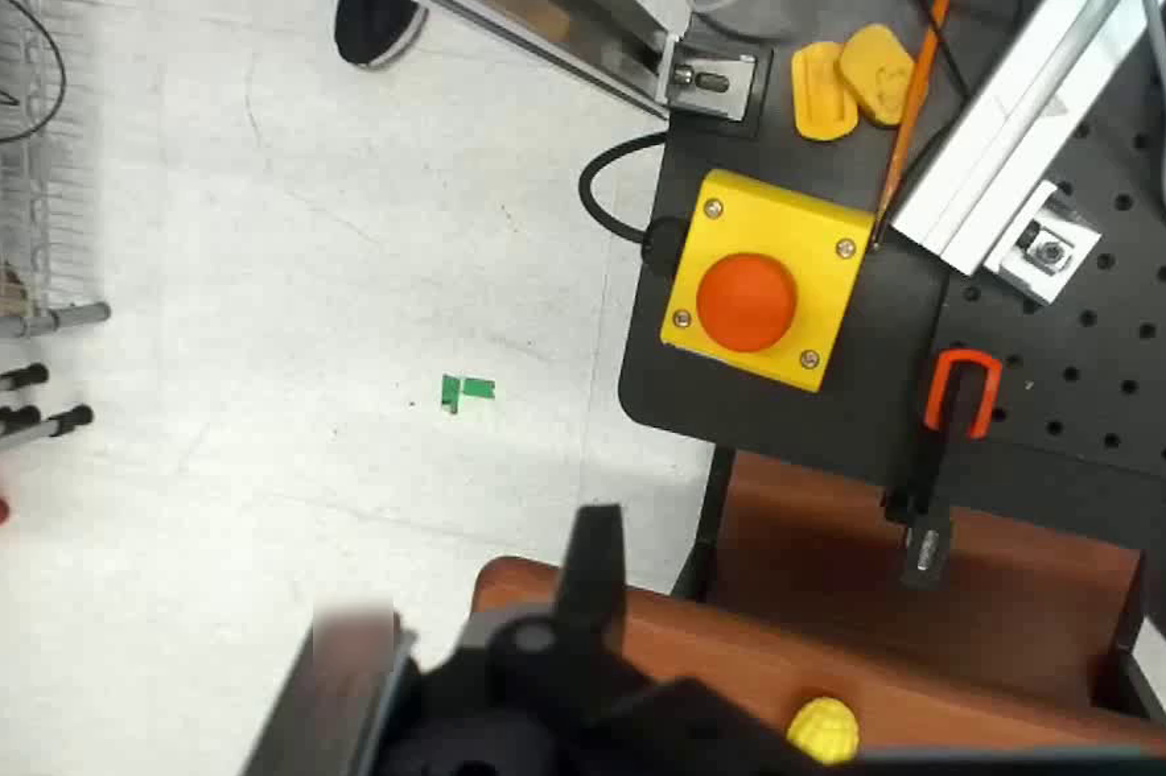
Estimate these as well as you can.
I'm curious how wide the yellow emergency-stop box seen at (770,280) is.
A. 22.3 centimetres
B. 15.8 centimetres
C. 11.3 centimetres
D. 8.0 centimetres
D. 8.0 centimetres
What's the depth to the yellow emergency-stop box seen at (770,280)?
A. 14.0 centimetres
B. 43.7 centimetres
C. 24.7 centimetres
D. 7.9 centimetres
B. 43.7 centimetres
